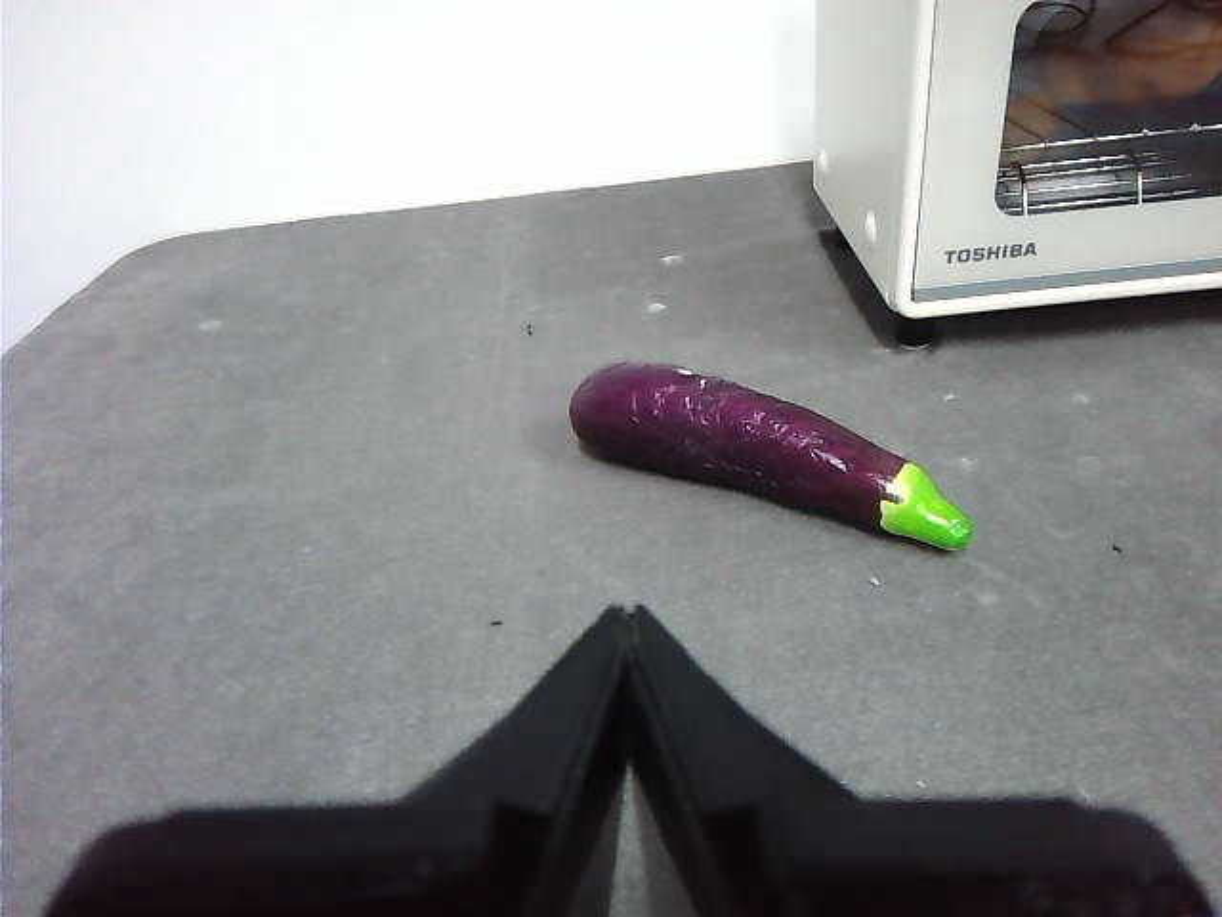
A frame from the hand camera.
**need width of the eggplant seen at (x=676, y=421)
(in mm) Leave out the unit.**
37

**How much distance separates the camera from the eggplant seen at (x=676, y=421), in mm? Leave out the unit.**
347

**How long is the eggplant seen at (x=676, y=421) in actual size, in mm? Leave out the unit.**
158

